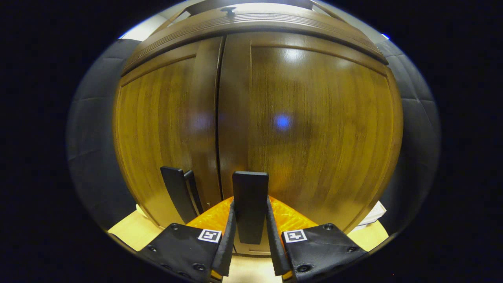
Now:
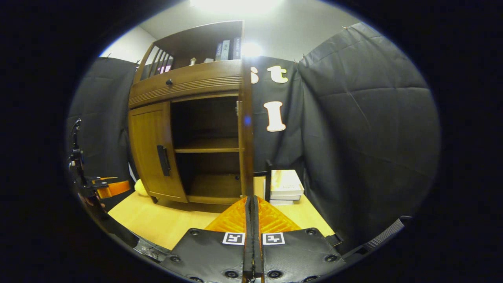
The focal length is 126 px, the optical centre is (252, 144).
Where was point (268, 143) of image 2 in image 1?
hidden
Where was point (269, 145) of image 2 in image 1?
hidden
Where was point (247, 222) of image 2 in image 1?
on the gripper
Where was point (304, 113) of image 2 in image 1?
hidden
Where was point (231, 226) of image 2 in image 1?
on the gripper
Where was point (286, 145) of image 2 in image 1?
hidden
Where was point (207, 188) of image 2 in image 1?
hidden
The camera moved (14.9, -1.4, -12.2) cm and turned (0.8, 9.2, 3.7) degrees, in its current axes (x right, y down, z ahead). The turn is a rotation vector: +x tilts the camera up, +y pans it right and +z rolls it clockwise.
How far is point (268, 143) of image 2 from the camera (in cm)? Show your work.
In image 1: hidden, so can't triangulate
Depth by eye ≈ 115.9 cm
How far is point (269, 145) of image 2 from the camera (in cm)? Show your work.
In image 1: hidden, so can't triangulate
Depth by eye ≈ 116.3 cm
